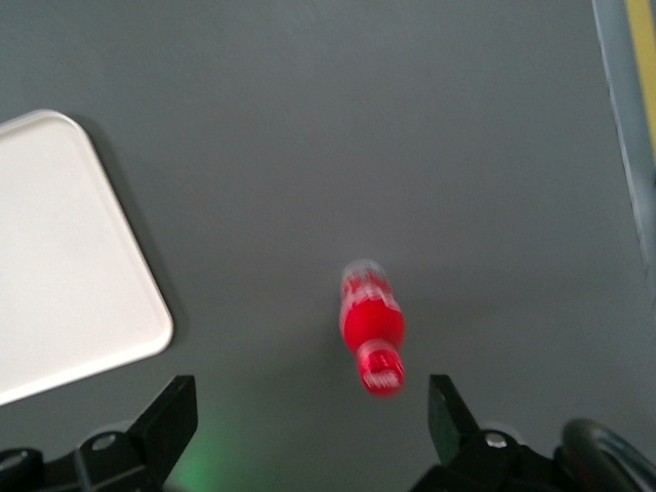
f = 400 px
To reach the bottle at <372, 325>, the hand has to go right.
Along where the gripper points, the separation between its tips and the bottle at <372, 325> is 13.6 cm.
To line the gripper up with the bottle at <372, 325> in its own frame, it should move 3.8 cm right and 2.3 cm down.
